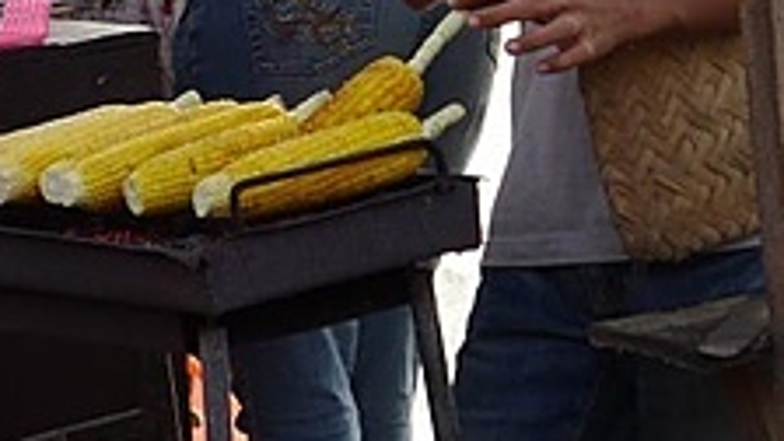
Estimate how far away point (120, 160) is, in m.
3.250
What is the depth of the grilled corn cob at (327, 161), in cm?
315.4
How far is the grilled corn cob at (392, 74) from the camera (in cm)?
336.7
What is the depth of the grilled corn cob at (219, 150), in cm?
319.7
